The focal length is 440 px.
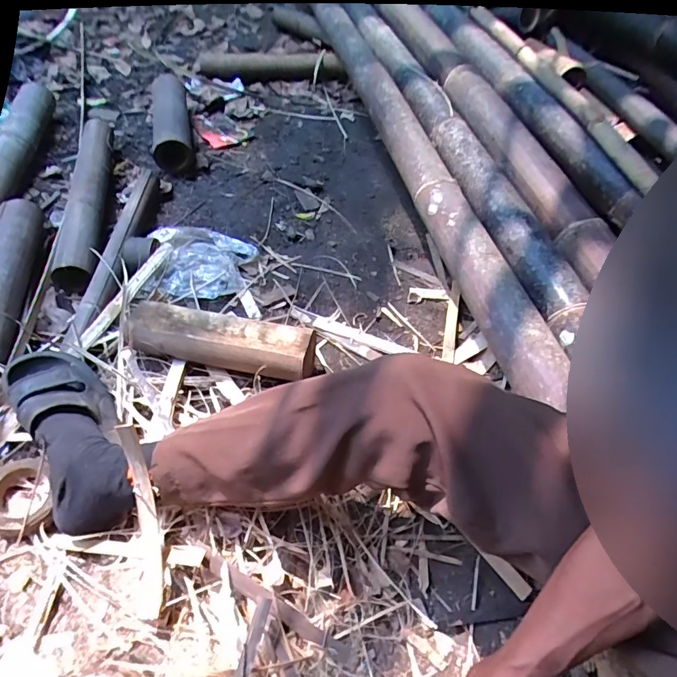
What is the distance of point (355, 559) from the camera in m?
0.571

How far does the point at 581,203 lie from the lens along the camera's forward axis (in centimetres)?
79.4

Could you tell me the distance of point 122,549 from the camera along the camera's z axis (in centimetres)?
53.4

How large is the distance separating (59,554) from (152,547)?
12.4 cm

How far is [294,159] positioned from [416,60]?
0.403 metres

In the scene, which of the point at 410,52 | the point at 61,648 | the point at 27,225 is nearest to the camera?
the point at 61,648

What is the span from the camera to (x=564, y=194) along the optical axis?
814 mm

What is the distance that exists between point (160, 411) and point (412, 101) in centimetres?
88.0

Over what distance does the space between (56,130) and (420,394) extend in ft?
3.909

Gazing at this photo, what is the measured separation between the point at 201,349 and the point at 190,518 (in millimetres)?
241

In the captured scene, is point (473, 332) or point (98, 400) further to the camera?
point (473, 332)

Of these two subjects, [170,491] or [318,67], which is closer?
[170,491]

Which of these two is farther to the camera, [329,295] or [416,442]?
[329,295]

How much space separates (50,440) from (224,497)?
9.26 inches

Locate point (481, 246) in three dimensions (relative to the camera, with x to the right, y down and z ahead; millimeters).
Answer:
(235, -151, 730)

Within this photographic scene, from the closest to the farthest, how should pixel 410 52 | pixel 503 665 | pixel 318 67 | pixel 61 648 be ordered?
pixel 503 665, pixel 61 648, pixel 410 52, pixel 318 67

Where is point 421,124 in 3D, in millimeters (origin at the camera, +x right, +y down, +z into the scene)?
(187, -480, 996)

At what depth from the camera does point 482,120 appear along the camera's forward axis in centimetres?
96.8

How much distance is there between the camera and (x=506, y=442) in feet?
1.276

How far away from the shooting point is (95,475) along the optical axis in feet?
1.709

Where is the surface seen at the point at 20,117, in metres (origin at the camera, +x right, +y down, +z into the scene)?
(-0.705, -0.490, 0.987)

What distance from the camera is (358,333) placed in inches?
30.84

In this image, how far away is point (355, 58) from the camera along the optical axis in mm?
1200
